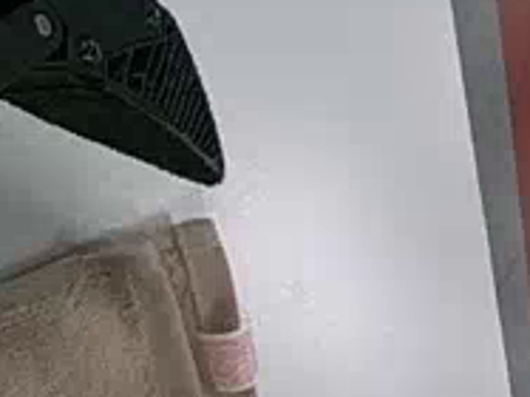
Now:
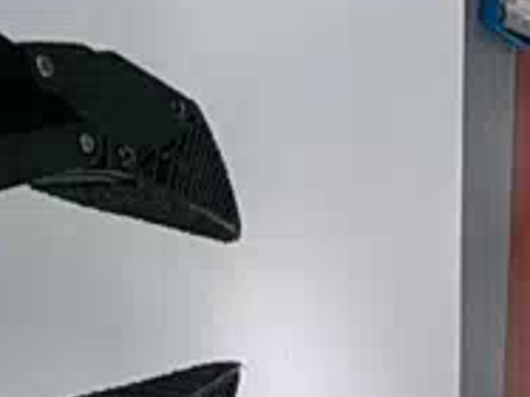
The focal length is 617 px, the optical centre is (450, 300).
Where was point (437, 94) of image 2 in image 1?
out of view
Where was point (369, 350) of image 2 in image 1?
out of view
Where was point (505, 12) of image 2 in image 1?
out of view
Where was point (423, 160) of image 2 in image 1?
out of view
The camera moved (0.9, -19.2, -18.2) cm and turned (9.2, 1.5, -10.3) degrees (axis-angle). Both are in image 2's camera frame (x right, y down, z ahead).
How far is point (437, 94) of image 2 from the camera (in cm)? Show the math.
Same point in image 1: out of view, so can't triangulate
Estimated depth ≈ 42.4 cm
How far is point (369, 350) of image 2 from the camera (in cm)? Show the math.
Same point in image 1: out of view, so can't triangulate
Estimated depth ≈ 44.3 cm
